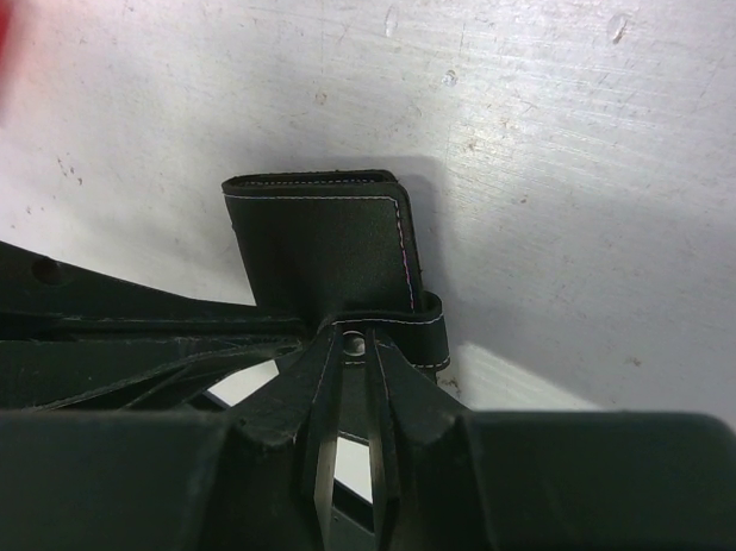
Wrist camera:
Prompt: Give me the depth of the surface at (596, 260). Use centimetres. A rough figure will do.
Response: 12

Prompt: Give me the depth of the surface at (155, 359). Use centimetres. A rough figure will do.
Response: 13

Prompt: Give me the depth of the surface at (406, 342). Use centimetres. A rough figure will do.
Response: 15

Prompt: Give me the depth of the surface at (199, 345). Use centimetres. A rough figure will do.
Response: 14

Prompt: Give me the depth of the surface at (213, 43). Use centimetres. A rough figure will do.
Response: 16

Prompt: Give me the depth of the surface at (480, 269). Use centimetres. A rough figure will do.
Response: 14

